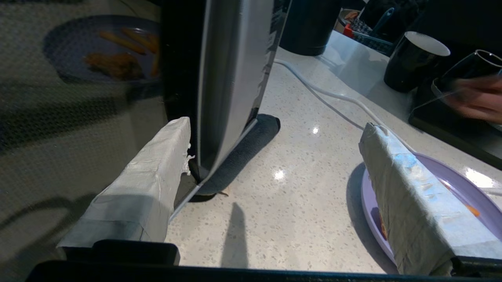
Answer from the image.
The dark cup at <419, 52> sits 47.2 centimetres from the camera.
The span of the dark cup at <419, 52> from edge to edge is 8.1 centimetres.
